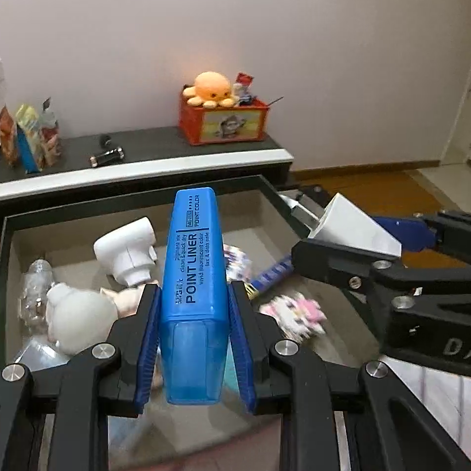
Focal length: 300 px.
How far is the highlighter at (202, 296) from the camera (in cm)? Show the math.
Real size ≈ 2.4 cm
Edge pixels: (161, 296), (227, 296)
Size in pixels = 227 − 161 = 66 px
Depth = focal length × real size ÷ size in pixels = 300 × 2.4 ÷ 66 = 10.9 cm
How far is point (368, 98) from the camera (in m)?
1.54
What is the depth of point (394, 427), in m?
0.04
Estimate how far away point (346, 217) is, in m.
0.14
